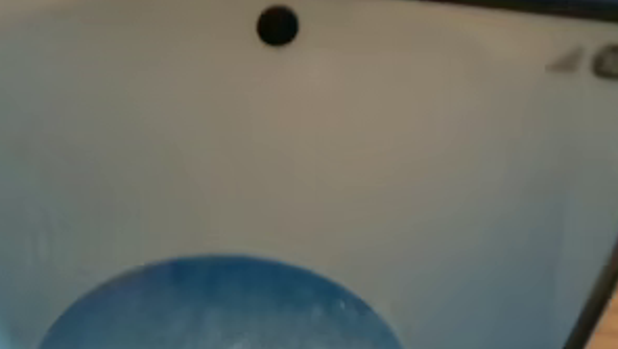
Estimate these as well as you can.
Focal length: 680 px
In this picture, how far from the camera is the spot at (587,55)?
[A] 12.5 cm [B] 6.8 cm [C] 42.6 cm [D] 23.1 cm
[B]
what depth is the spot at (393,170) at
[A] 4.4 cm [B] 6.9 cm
[B]
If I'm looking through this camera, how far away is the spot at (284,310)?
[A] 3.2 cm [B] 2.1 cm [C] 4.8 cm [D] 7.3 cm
[D]
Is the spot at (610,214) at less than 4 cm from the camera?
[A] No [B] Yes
[A]
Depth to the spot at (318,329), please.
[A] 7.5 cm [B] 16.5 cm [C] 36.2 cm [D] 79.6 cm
[A]
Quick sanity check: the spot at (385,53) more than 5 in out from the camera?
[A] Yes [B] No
[B]
